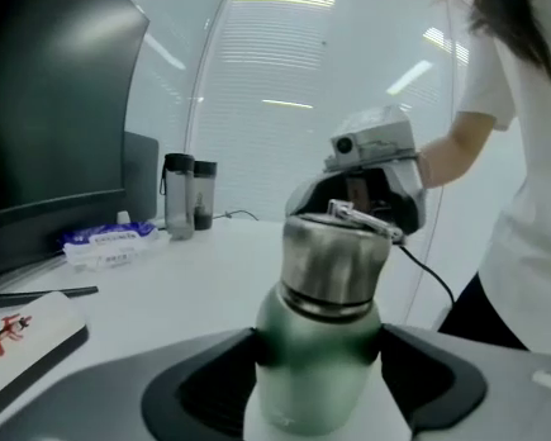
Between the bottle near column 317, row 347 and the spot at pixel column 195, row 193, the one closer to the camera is the bottle near column 317, row 347.
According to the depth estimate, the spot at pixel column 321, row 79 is 68.7 cm from the camera.
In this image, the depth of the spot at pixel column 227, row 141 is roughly 77.5 cm.
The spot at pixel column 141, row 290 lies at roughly 23.7 cm from the camera.
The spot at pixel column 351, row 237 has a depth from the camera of 8.3 cm.
